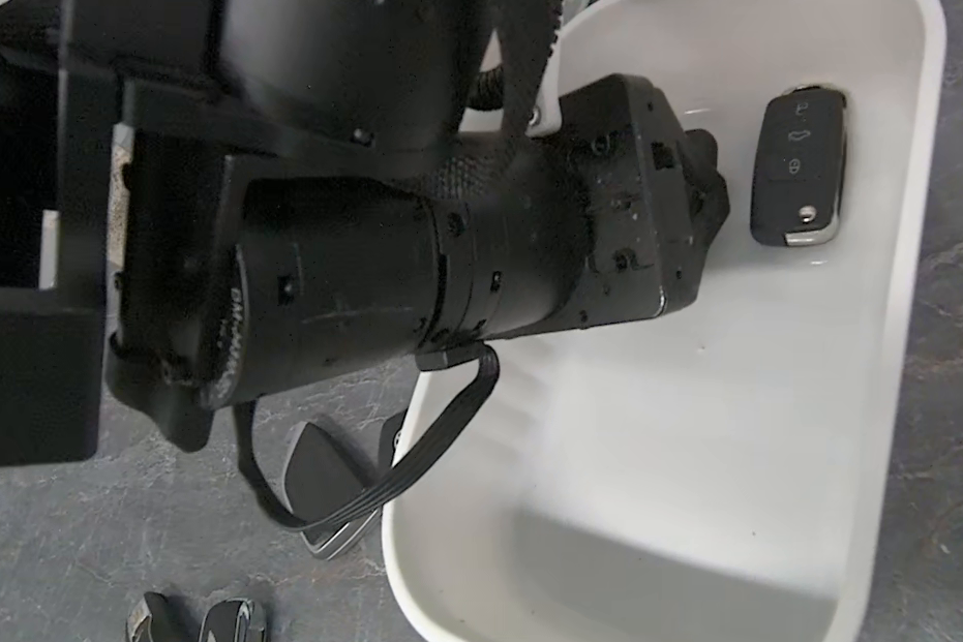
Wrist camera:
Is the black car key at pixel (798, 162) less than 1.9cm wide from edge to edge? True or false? False.
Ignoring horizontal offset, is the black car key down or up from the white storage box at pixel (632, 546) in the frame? Up.
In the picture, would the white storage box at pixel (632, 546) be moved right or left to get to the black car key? Right.
